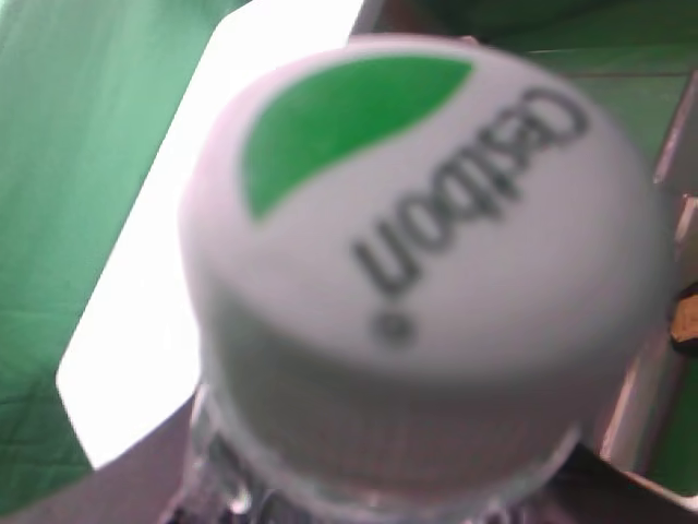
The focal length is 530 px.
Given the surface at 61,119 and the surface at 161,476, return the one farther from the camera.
The surface at 61,119.
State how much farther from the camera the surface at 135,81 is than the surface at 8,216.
The gap is 3.1 in.
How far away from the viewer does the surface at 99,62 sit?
Close to 19.2 in.
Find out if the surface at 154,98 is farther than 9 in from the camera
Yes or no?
Yes
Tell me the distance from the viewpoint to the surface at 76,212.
About 18.5 in from the camera.
